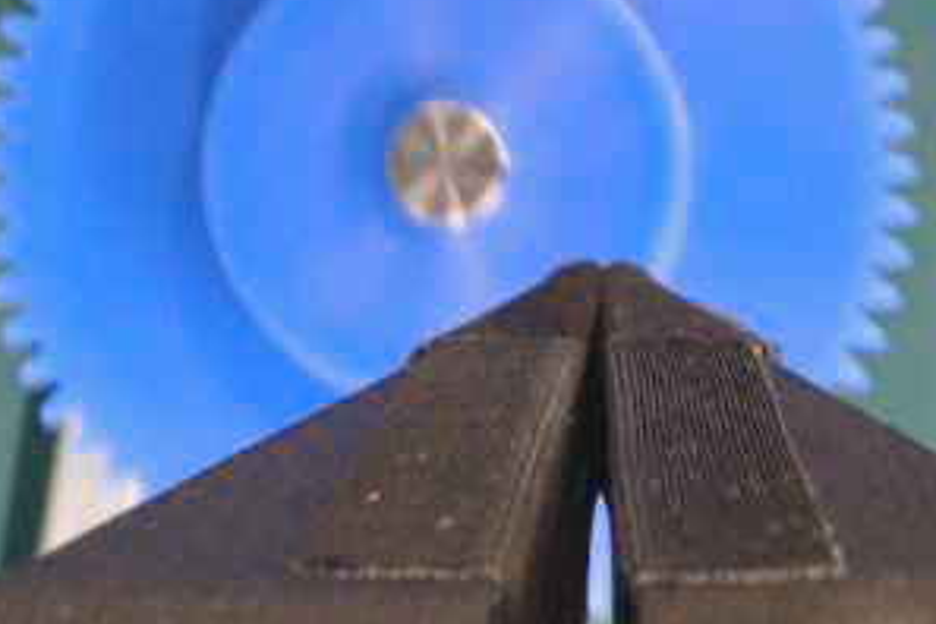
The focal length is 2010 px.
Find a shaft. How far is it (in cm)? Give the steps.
Position in the image: (452, 165)
Edge pixels: (449, 102), (449, 228)
Size in the image = 228 - 102 = 126 px
Actual size ~ 1.3 cm
Distance from the camera = focal length * actual size / size in the image = 2010 * 1.3 / 126 = 20.7 cm
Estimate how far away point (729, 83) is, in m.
0.211
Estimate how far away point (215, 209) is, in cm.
20.3
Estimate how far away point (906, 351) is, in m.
0.288
